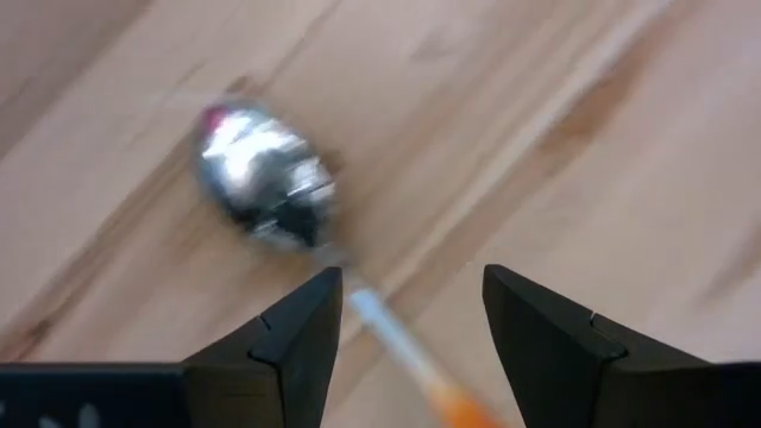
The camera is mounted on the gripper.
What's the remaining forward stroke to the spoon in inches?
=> 0.7
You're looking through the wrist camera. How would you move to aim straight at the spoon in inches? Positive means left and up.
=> (1.8, 1.1)
